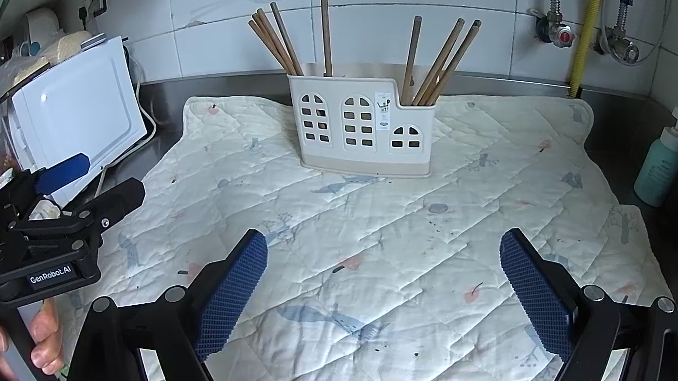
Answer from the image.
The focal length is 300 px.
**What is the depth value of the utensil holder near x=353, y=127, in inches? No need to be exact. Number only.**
15

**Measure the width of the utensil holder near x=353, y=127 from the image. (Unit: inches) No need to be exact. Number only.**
7

